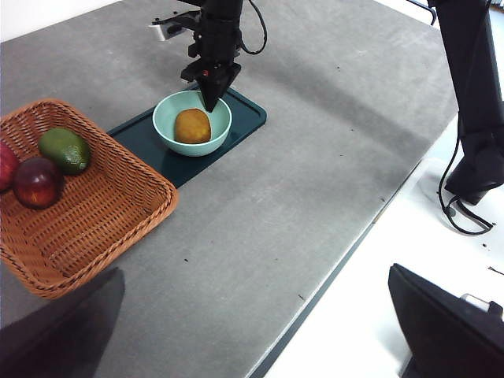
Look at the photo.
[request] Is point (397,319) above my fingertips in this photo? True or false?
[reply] false
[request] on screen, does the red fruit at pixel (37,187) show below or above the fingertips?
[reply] above
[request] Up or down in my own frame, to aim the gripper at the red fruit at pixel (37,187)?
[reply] down
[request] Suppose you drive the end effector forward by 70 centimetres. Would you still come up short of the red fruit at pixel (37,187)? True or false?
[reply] false
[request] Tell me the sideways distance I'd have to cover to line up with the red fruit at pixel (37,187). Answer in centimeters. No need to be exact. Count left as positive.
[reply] 28
